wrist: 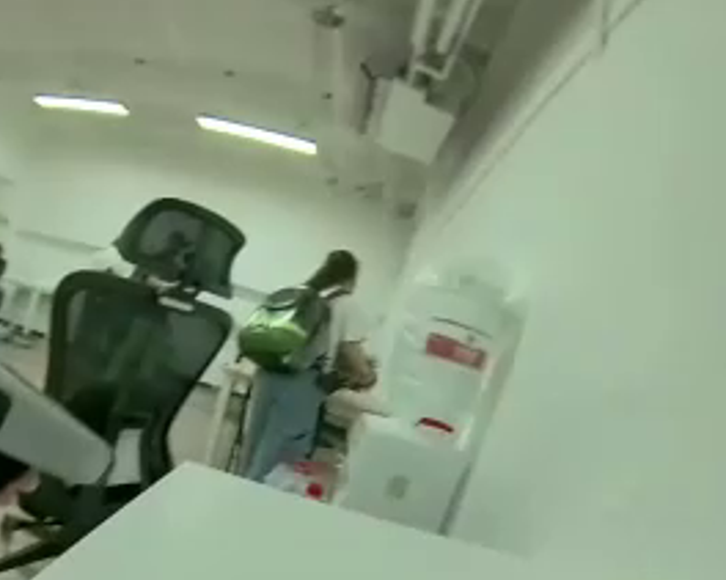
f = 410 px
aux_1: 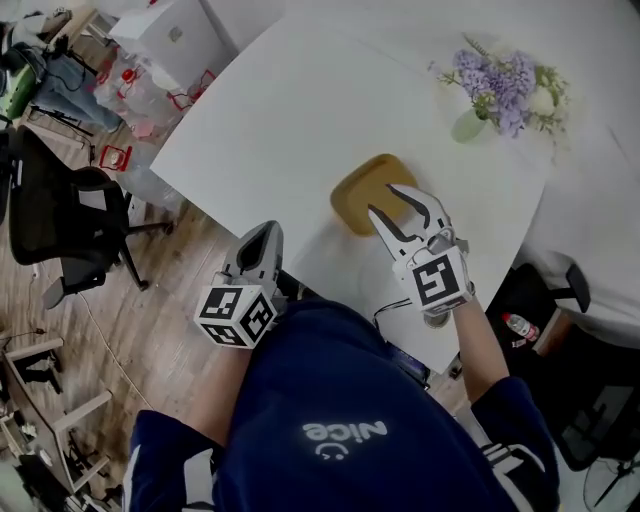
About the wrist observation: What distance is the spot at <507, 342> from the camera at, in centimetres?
112.5 cm
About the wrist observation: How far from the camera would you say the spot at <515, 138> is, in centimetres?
193.5 cm
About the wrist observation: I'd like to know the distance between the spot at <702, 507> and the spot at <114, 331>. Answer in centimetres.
112.9 cm
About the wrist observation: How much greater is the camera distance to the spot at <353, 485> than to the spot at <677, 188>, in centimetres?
35.3 cm
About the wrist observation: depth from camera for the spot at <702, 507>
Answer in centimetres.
34.0 cm
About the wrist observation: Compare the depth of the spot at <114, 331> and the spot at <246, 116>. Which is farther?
the spot at <246, 116>
